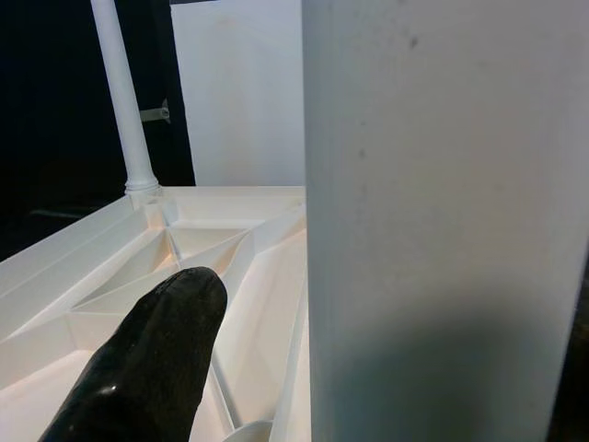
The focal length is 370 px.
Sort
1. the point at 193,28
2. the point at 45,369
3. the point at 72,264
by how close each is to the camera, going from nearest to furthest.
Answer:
the point at 45,369, the point at 72,264, the point at 193,28

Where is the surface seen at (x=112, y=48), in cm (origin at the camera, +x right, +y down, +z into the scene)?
(-23.5, -21.8, 48.2)

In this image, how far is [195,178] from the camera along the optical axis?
2.106 feet

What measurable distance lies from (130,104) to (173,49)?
164 mm

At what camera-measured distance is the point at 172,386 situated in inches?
2.62

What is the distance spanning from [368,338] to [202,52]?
618 millimetres

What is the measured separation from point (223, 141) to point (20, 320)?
15.61 inches

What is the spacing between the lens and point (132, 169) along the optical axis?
50.1cm

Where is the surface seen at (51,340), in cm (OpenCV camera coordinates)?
(-17.5, 8.9, 26.8)

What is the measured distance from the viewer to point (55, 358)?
10.04 inches

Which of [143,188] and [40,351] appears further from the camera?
[143,188]

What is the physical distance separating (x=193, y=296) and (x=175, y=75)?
616 mm

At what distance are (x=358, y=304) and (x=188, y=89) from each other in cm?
62.0

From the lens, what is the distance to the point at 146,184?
19.71 inches

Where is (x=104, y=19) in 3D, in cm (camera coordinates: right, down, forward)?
(-24.1, -25.1, 47.3)

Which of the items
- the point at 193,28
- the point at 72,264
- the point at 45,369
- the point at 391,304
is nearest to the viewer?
the point at 391,304

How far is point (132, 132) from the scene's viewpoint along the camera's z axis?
497 millimetres

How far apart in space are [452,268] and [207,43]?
62.0 cm

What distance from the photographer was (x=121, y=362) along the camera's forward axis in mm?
62

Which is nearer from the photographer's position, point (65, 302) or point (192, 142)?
point (65, 302)

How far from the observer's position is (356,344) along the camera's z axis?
0.209 feet

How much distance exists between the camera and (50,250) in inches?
14.55

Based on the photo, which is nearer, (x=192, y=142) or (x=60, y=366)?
(x=60, y=366)
